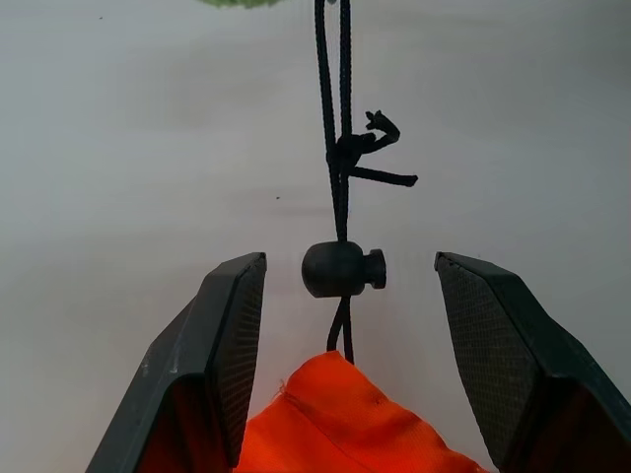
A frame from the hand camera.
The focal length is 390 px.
Prompt: What distance is the point at (251, 346) from the camera at?
Response: 3.6 inches

Prompt: How much distance separates the camera from the point at (496, 355)?
Response: 2.8 inches

Prompt: Which is closer: the point at (493, 325), the point at (334, 168)?
Response: the point at (493, 325)

Prompt: Relative to the camera, is the point at (449, 338) nearer than the point at (492, 359)?
Response: no

Prompt: What's the range from the camera to the point at (230, 278)?
Response: 3.2 inches

